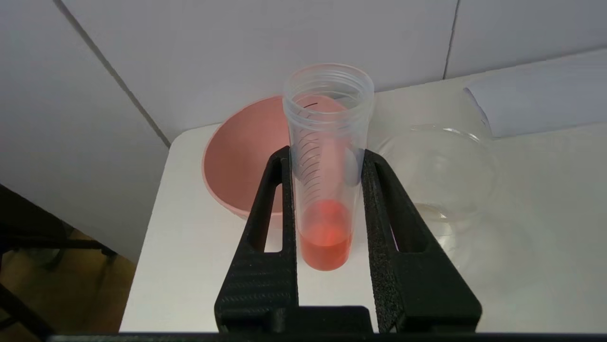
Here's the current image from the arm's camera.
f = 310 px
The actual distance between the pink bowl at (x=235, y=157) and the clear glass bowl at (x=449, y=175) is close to 0.229m.
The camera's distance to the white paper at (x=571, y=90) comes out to 0.353m.
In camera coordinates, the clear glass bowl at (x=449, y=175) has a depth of 0.322m.
